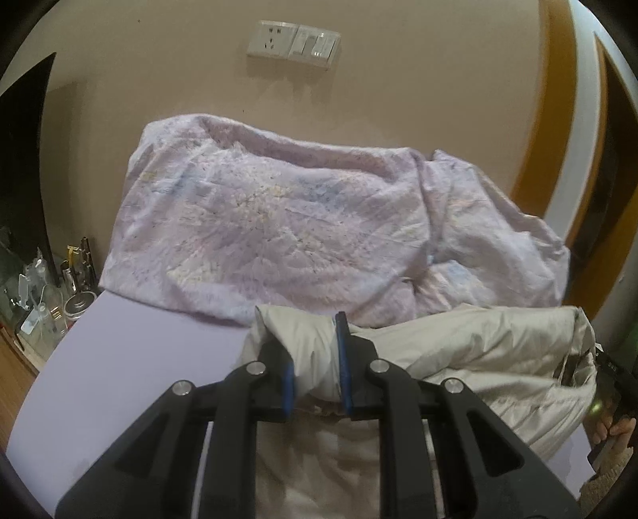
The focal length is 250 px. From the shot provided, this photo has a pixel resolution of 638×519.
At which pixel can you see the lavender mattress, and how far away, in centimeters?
(120,359), 23.2 centimeters

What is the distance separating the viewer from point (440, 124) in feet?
1.319

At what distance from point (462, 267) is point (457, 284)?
39 mm

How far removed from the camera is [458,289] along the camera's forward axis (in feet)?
1.326

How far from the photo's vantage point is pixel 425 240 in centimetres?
39.0

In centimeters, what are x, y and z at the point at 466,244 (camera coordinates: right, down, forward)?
(28.2, -2.9, 40.4)

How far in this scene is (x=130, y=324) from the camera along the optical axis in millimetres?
286

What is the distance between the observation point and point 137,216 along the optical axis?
1.065 feet

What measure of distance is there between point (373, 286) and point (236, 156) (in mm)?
300

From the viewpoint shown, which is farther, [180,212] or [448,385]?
[180,212]

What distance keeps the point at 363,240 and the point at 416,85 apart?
341mm

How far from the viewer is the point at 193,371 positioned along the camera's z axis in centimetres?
27.1

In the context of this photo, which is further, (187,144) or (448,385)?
(187,144)

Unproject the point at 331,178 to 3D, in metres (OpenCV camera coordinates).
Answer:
(0.020, -0.121, 0.351)

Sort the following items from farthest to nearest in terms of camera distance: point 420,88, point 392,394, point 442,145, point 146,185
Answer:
1. point 442,145
2. point 420,88
3. point 146,185
4. point 392,394

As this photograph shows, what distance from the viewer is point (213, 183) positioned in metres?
0.330

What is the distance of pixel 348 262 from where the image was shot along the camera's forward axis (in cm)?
37.3

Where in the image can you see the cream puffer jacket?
[479, 351]

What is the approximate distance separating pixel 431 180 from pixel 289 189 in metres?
0.259
